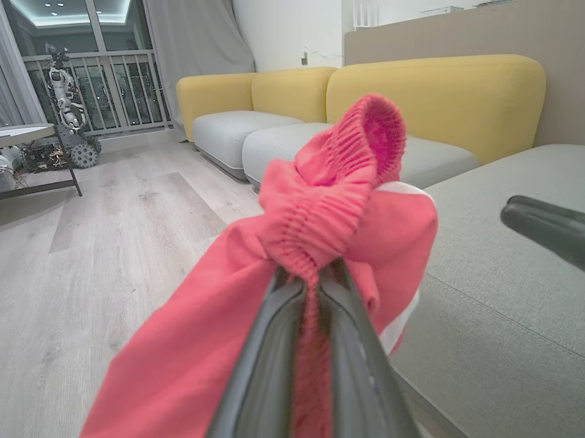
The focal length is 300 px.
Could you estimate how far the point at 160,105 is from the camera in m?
3.638

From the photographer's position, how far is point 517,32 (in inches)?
44.01

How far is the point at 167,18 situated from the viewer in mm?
3119

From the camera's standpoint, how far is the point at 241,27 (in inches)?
134.75

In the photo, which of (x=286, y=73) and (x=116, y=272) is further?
(x=286, y=73)

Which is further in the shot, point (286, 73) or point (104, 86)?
point (104, 86)

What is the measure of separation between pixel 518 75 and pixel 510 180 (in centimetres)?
62.1

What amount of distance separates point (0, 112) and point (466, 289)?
3.826 meters

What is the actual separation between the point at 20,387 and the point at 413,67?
1.770 m

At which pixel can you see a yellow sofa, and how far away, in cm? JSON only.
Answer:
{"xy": [437, 91], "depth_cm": 121.8}

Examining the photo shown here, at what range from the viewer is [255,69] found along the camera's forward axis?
3439 millimetres

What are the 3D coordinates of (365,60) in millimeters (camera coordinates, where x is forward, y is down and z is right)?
(1920, -1071, 489)

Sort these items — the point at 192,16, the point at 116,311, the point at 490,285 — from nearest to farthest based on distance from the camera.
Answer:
the point at 490,285, the point at 116,311, the point at 192,16

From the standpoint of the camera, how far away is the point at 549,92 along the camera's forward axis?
3.561 feet

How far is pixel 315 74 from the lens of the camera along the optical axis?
1.996m

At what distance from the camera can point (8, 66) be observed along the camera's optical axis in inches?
106.45

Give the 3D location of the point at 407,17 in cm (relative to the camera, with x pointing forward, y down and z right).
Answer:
(182.4, -132.7, 75.2)

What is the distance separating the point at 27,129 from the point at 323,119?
69.82 inches
